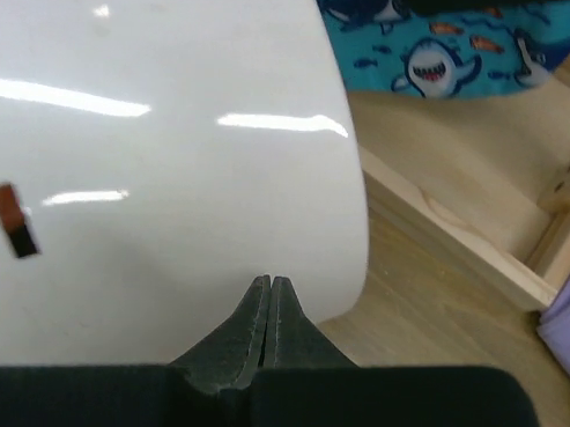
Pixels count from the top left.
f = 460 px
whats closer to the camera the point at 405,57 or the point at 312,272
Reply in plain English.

The point at 312,272 is in front.

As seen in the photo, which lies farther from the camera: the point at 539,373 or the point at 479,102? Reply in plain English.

The point at 479,102 is the farther one.

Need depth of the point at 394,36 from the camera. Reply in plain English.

The depth is 32.8 cm.

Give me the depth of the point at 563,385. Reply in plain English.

35.9 cm from the camera.

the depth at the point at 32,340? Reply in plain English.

14.2 cm or so.

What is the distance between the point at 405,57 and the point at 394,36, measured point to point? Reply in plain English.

It comes to 1.8 cm.

